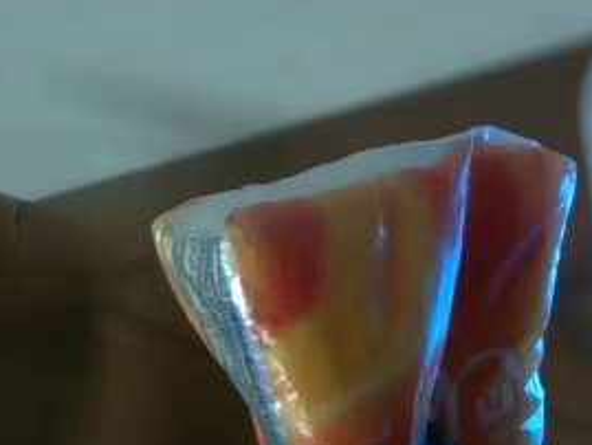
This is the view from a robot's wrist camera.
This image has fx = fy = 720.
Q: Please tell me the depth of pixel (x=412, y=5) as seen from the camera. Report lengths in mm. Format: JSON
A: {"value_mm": 268}
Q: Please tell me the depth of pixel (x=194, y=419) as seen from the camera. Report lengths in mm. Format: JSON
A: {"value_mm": 417}
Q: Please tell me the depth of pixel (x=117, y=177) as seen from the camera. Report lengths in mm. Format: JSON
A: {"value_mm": 626}
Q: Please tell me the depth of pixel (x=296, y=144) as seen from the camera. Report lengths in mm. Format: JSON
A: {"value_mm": 412}
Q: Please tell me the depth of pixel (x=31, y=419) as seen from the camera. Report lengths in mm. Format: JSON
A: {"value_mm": 621}
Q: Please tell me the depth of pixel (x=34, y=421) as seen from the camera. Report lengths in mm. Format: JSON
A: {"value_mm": 615}
